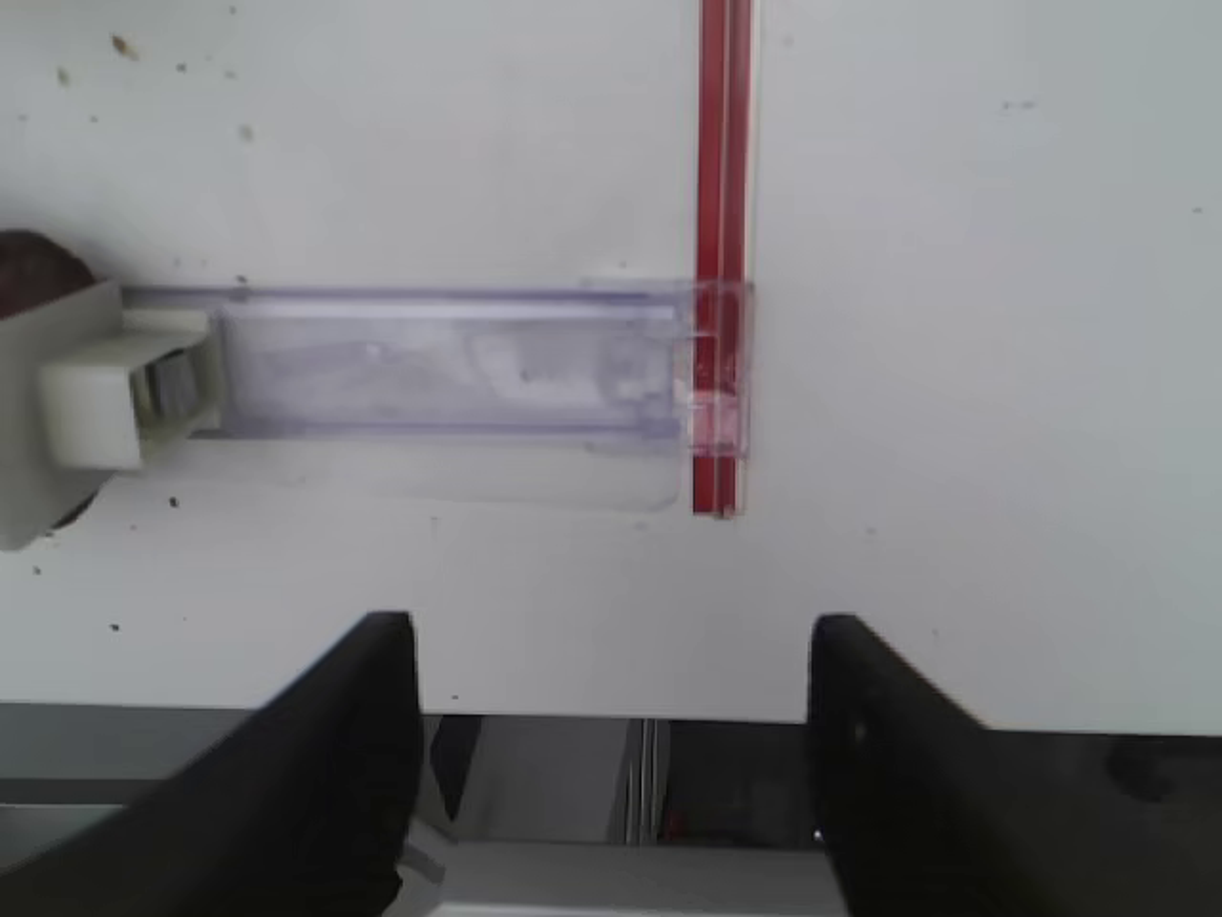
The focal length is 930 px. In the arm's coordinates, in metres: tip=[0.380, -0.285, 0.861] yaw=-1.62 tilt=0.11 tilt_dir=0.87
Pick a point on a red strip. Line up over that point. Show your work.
Red strip: at (722, 249)
Spot straight below the gripper: (649, 441)
Error right in the image ≈ 0.014 m
Error up in the image ≈ 0.044 m
Image right, in the arm's axes = (cos(yaw), sin(yaw)) = (cos(-1.62), sin(-1.62)) = (-0.049, -0.999)
Image up, in the arm's axes = (-sin(yaw), cos(yaw)) = (0.999, -0.049)
Move = error right * image right + error up * image up = 0.014 * (-0.049, -0.999) + 0.044 * (0.999, -0.049) = (0.043, -0.016) m
New position = tip + move = (0.380, -0.285) + (0.043, -0.016) = (0.423, -0.301) m
Distance to move = sqrt(0.043^2 + (-0.016)^2) = 0.046 m
Lined up already (within 0.02 m)? 0.046 >= 0.02, so no
